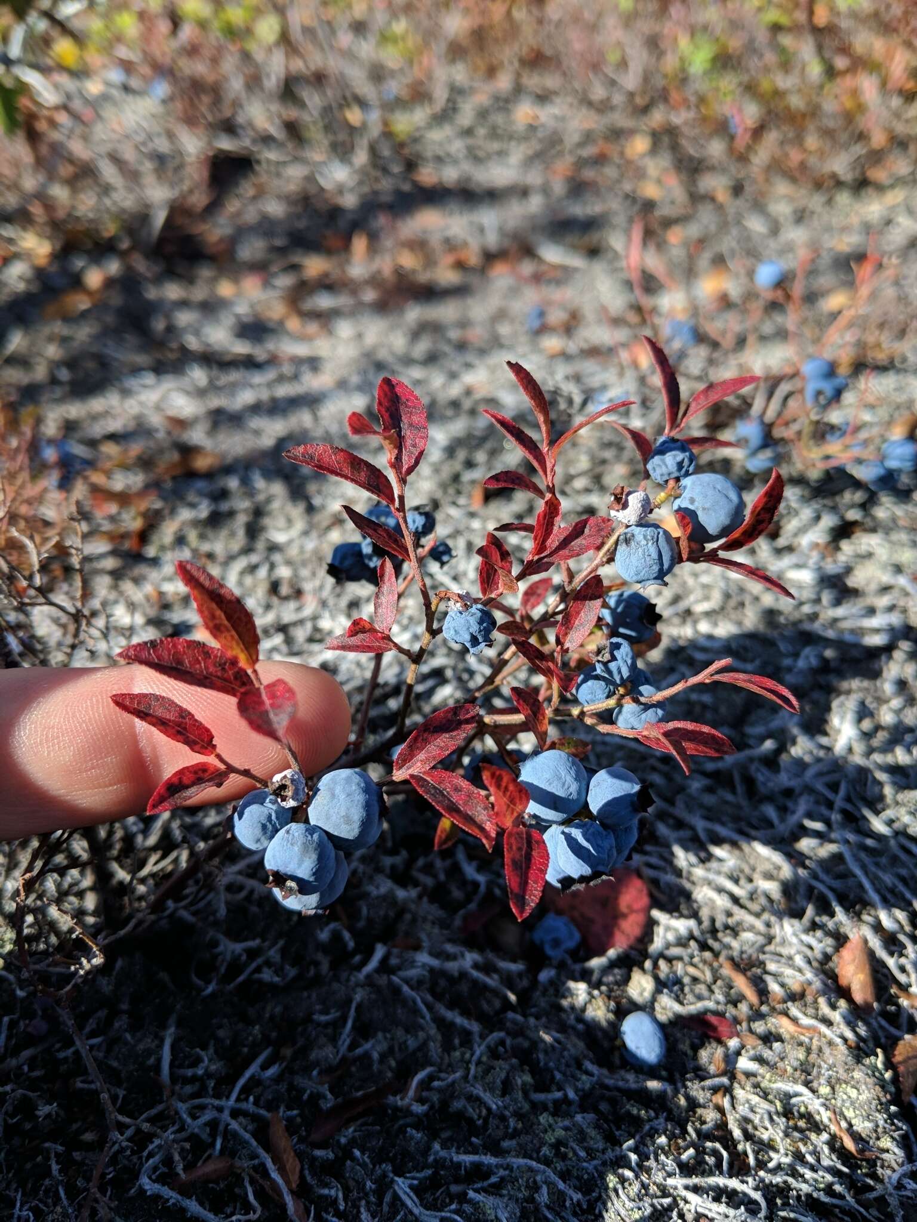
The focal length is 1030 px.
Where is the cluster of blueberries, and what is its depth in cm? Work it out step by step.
Position in the image: (314, 837)
Endpoints: (267, 869), (372, 778)
Span in pixels = √((372 - 267)² + (869 - 778)²) = 139 px
Real span ≈ 1.5 cm
Distance from the camera = focal length × real span / span in pixels = 1030 × 1.5 / 139 = 11.1 cm
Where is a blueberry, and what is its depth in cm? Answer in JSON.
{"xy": [346, 808], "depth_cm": 10.9}
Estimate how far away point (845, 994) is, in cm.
14.2
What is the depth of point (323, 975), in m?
0.145
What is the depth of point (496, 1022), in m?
0.142
